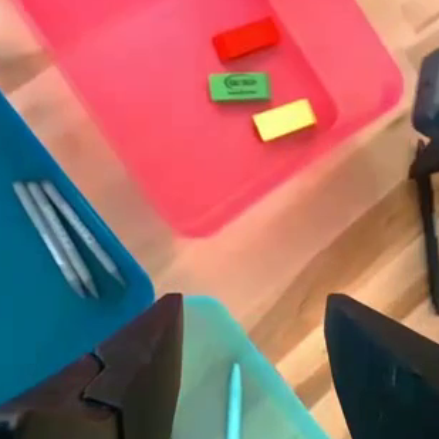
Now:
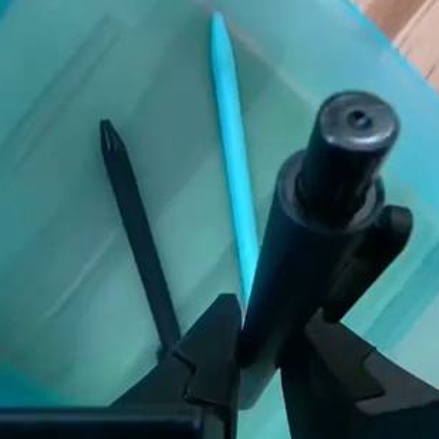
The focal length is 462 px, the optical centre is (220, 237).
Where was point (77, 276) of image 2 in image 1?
out of view
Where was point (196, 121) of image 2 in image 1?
[213, 422]
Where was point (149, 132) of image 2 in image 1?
[185, 425]
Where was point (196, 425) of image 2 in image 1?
on the gripper
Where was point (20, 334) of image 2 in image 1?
out of view
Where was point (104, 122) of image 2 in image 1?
hidden
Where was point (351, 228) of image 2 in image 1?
moved
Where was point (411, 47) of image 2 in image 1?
hidden
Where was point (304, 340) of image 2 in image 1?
on the gripper
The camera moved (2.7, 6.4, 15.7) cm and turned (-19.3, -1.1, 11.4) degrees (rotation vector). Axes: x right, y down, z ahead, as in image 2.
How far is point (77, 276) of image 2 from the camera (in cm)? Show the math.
In image 1: out of view, so can't triangulate
Depth ≈ 19.8 cm
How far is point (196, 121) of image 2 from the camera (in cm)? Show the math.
In image 1: (213, 422)
Lens distortion: small
Without the rotation = (213, 422) rotated by (19.3, 1.1, -11.4) degrees = (241, 255)
Disparity in y = 255 - 121 = 134 px
Pixels from centre = 255 - 237 = 18 px
Depth = (focal length · move down - pixels from centre · move ahead) / disparity = (462 · 6.4 - 18 · 15.7) / 134 = (2956.8 - 282.6) / 134 = 2674.2 / 134 = 20.0 cm
